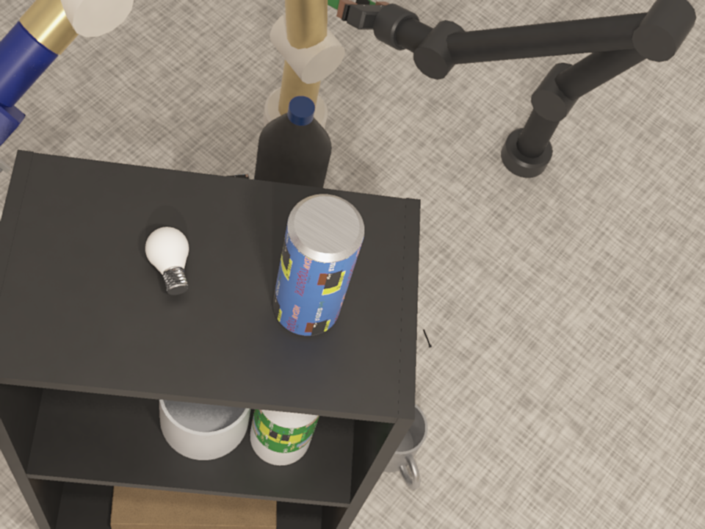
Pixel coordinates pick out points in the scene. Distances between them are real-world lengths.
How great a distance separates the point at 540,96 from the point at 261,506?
2.127 ft

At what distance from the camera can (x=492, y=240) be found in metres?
1.515

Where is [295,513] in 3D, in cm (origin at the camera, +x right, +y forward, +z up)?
(-6.9, 128.2, -30.2)

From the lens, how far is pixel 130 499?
1234 mm

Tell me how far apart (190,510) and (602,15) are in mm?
1051

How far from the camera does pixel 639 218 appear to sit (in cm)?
156.9

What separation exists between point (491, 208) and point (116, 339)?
84.0cm

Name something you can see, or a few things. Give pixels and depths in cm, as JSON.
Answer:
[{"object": "can", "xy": [316, 263], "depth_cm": 71.6}]

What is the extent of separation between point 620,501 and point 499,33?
62.2cm

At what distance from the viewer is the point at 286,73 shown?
143.4cm

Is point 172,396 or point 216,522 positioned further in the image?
point 216,522

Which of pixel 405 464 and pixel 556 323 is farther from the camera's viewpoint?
pixel 556 323

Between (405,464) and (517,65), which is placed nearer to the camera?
(405,464)

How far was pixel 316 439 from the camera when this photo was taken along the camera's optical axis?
105.9 cm

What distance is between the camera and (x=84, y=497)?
1.255 m

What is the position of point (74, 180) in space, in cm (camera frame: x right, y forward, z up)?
(-22.6, 86.1, 6.8)

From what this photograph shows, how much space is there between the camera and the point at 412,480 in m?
1.303

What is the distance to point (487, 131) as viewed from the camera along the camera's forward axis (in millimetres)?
1601
